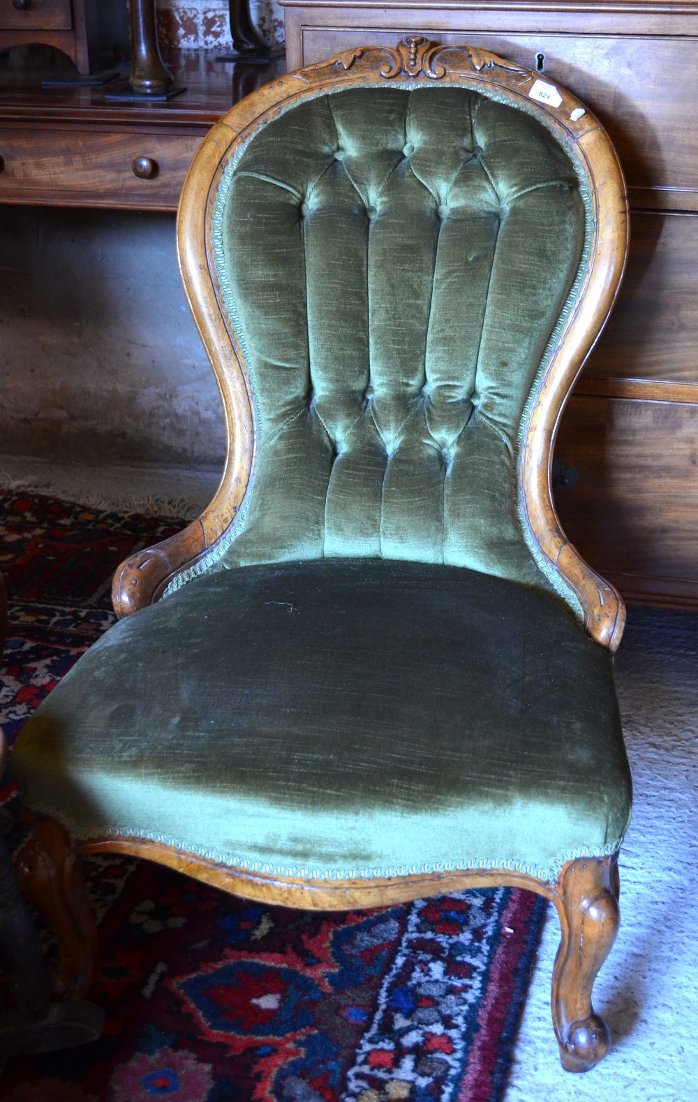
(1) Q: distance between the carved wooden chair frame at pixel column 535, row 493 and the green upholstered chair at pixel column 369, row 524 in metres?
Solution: A string stretched from the carved wooden chair frame at pixel column 535, row 493 to the green upholstered chair at pixel column 369, row 524 would measure 0.18 m.
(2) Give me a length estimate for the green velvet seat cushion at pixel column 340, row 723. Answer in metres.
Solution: In real life, the green velvet seat cushion at pixel column 340, row 723 is about 0.53 m long.
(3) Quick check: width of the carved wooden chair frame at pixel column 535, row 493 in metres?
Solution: The carved wooden chair frame at pixel column 535, row 493 has a width of 0.50 m.
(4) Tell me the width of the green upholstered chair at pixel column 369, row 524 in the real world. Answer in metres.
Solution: Width-wise, the green upholstered chair at pixel column 369, row 524 comes in at 0.49 m.
